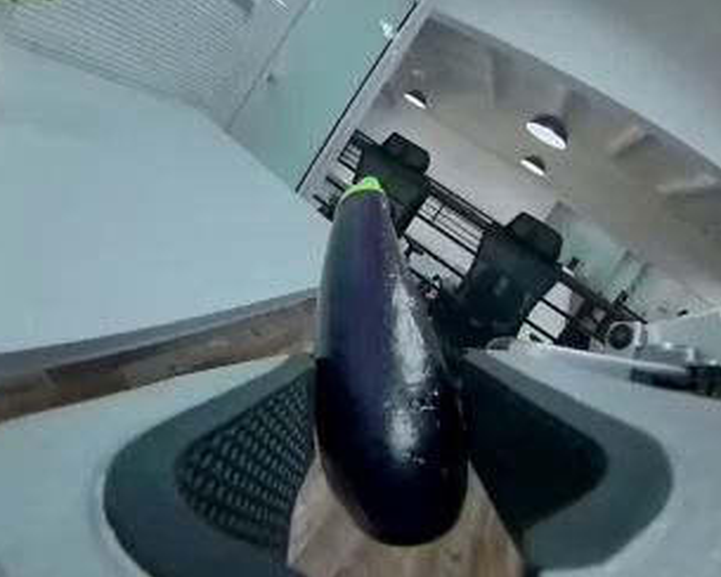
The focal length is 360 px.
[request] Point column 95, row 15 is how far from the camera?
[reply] 770 mm
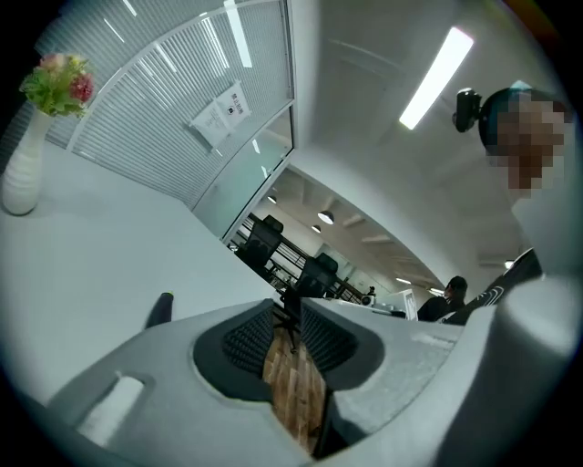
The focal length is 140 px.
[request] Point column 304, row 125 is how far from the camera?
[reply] 1847 mm
